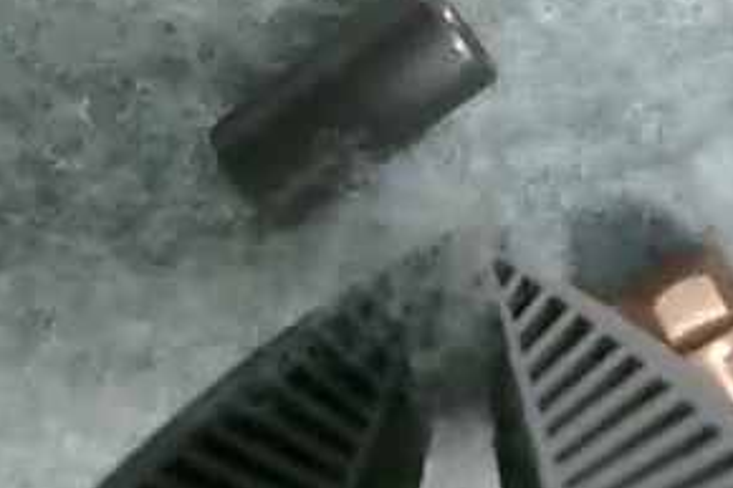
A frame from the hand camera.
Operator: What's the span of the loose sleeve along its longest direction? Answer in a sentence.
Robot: I'd guess 3.5 cm.
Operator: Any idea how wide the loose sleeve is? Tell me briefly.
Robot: Looks like 1.8 cm.
